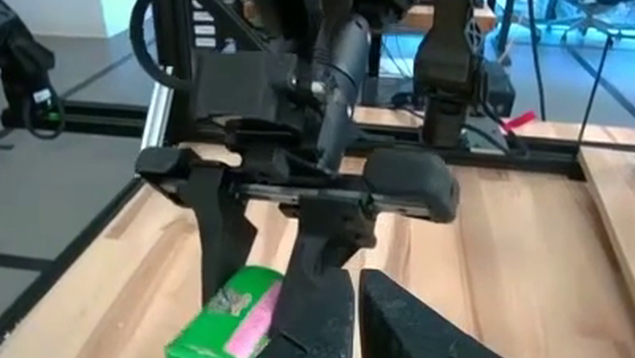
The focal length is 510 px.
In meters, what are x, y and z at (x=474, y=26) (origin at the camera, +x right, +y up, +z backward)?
(0.178, 0.173, -0.598)

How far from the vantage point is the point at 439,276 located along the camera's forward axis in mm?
483

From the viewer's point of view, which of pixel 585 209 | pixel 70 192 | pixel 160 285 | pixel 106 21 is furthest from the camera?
pixel 106 21

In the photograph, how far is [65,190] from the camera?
2204 millimetres

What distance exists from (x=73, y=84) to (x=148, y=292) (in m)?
3.073

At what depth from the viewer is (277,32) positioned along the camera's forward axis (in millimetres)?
293

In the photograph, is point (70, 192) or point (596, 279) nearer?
point (596, 279)

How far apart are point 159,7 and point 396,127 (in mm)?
351

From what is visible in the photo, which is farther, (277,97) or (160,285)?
(160,285)

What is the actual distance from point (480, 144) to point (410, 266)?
273mm

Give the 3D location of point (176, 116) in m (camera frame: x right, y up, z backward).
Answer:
(-0.190, 0.084, -0.703)

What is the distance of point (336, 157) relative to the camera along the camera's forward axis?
0.966 ft

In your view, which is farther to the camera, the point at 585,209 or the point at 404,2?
the point at 585,209

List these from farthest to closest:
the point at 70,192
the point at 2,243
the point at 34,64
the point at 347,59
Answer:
the point at 70,192 → the point at 2,243 → the point at 34,64 → the point at 347,59

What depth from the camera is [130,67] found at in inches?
136.33

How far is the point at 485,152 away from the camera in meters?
0.682

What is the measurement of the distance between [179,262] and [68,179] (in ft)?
6.707

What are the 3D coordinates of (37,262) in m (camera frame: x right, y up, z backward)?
(-0.967, -0.287, -1.760)

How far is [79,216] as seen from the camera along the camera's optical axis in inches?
80.23

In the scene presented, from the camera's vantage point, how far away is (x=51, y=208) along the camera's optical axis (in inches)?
82.05

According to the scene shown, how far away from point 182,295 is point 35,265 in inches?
61.58

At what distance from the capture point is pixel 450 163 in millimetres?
689

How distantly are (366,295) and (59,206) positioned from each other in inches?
89.46
